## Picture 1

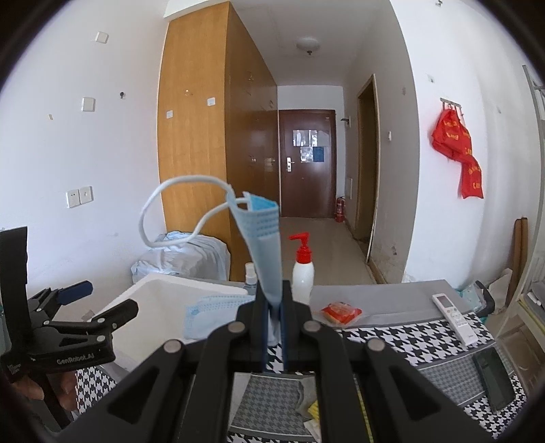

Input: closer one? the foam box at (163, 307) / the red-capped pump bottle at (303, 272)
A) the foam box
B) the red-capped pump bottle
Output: A
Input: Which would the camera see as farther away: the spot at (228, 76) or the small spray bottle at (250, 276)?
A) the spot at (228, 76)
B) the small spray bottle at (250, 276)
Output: A
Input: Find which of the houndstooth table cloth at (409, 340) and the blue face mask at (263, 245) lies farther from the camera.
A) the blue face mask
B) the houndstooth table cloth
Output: B
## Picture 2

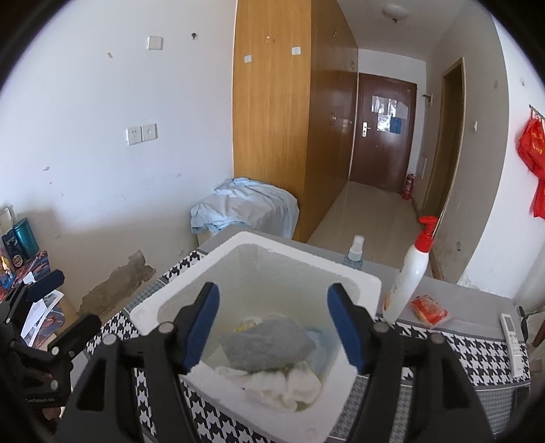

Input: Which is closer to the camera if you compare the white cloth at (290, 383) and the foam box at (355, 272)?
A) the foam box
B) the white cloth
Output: B
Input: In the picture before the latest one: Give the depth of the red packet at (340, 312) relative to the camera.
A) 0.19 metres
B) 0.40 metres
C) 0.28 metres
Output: B
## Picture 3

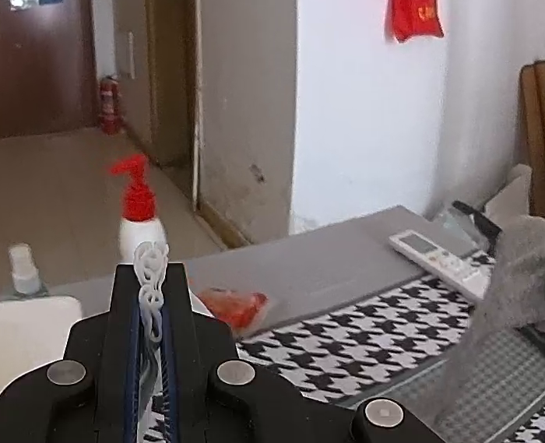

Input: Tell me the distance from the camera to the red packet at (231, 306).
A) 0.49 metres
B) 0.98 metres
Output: A
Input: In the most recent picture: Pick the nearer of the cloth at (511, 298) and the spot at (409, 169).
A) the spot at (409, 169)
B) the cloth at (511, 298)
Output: B
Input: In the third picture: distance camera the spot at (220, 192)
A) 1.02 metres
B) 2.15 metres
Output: B
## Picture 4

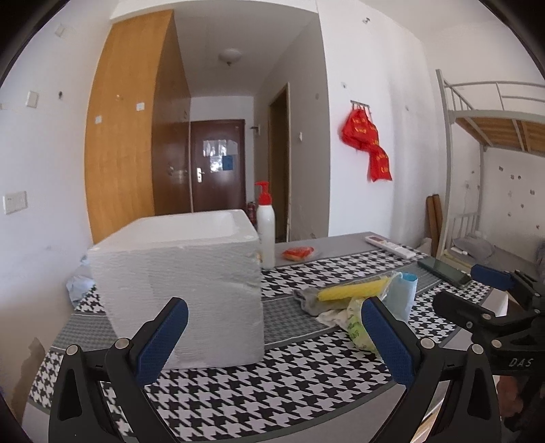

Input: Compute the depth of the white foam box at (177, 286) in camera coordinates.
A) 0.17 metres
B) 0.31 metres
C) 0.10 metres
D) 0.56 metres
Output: A
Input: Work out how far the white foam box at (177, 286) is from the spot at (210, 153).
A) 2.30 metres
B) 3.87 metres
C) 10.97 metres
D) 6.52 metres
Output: B
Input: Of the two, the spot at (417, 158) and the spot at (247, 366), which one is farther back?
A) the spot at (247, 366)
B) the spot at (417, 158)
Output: B
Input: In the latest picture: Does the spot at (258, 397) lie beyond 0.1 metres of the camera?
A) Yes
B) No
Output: A
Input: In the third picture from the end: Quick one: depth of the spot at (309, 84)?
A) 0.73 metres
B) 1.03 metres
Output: B
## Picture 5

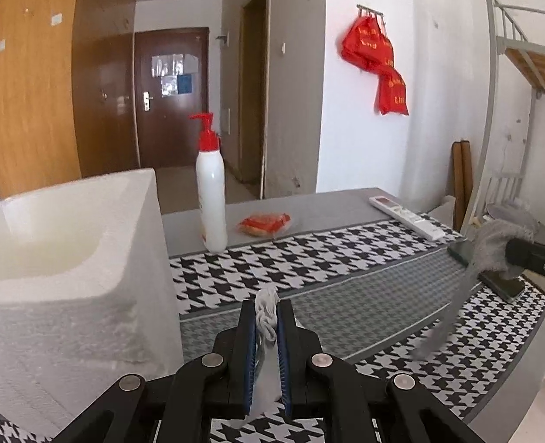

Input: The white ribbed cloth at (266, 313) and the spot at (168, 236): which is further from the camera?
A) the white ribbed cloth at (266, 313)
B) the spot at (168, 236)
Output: B
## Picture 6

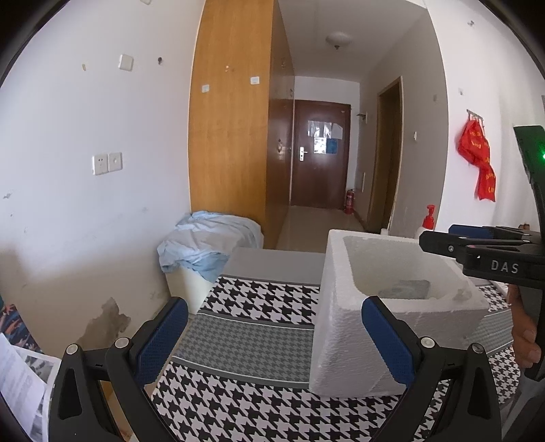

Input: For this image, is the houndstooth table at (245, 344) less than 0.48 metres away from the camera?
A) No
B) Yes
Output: B
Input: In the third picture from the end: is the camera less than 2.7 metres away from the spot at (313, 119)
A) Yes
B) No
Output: A
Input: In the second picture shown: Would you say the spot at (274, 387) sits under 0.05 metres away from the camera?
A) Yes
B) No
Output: B
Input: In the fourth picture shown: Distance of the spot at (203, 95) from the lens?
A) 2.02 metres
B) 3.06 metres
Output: B
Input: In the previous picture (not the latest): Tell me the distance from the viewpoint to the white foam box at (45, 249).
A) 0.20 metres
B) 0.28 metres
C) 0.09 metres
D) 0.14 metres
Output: A
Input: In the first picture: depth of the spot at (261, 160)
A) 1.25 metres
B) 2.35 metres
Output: B
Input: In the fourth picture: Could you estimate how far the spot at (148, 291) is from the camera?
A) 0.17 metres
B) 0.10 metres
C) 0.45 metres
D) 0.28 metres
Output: A
